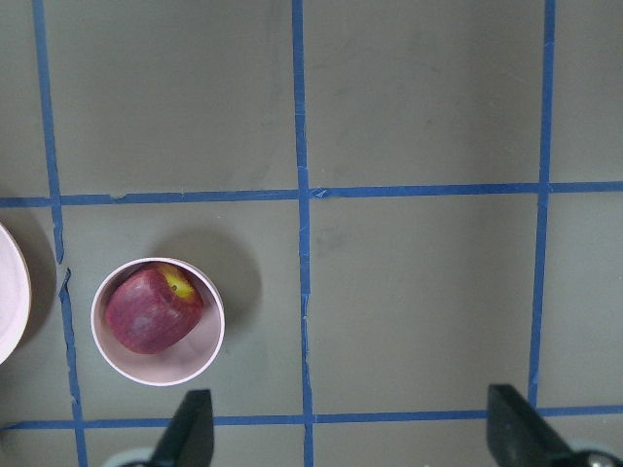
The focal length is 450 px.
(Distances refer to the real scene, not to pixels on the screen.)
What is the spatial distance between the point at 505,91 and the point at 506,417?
14.87 inches

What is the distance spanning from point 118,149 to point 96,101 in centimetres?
4.8

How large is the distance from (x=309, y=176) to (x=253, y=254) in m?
0.10

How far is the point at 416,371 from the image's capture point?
474 millimetres

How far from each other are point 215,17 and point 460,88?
0.24m

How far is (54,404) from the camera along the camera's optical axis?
480mm

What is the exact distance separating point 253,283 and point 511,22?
1.166 feet

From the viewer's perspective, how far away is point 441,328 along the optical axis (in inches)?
18.40

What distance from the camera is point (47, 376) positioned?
476 mm

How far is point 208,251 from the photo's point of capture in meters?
0.46

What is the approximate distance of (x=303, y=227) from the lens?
17.78 inches

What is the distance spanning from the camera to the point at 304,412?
1.579ft

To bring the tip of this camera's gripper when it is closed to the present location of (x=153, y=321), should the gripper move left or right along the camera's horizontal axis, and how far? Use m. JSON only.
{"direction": "left", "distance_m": 0.155}

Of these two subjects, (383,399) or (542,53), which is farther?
(383,399)

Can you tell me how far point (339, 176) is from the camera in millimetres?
444

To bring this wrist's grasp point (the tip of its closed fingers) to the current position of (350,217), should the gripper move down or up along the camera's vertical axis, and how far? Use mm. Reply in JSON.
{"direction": "up", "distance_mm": 73}

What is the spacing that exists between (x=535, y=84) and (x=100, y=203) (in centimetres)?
44.1

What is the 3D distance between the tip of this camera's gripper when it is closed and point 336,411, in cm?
34.8

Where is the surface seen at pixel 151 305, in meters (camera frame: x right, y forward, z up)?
(-0.146, 0.395, -0.066)

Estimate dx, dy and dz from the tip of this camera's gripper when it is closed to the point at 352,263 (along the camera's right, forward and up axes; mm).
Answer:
(25, 297, 27)

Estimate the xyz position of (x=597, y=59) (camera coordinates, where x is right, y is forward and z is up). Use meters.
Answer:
(0.269, 0.429, 0.164)

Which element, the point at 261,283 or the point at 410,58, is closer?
the point at 410,58

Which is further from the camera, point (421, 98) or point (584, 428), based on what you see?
point (584, 428)

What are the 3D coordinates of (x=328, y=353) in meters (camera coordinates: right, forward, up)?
(0.012, 0.471, -0.129)

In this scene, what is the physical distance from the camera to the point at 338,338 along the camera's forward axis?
469 millimetres
